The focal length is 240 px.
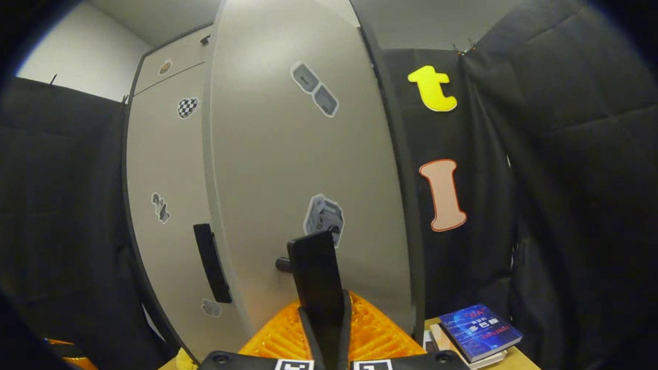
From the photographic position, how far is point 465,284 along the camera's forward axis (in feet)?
2.77

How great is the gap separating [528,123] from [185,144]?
101.9cm

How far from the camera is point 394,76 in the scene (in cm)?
91.1

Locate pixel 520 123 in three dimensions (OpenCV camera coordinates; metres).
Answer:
(0.725, -0.277, 0.642)

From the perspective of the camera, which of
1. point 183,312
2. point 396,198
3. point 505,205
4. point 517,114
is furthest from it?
point 505,205

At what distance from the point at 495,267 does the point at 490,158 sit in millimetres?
548

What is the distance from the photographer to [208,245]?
299 mm

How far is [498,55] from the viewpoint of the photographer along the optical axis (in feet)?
2.06

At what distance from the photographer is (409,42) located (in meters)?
0.95

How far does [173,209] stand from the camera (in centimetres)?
33.8

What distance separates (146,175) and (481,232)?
1149 millimetres

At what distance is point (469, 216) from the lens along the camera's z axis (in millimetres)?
859

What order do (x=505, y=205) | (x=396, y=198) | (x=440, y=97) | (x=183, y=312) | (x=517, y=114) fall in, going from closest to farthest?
(x=396, y=198)
(x=183, y=312)
(x=517, y=114)
(x=505, y=205)
(x=440, y=97)

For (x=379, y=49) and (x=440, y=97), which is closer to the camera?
(x=379, y=49)

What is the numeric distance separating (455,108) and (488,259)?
776 mm

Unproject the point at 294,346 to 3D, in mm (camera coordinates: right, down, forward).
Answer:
(-15, 78, 77)

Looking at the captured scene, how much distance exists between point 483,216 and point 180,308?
109.6cm

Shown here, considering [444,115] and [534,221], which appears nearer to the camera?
[534,221]

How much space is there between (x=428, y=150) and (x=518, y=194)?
17.96 inches

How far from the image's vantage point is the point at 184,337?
1.077ft

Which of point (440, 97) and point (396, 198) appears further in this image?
point (440, 97)

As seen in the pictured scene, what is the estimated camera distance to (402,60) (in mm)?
924

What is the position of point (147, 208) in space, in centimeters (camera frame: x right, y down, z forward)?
(-34.2, 4.4, 34.2)
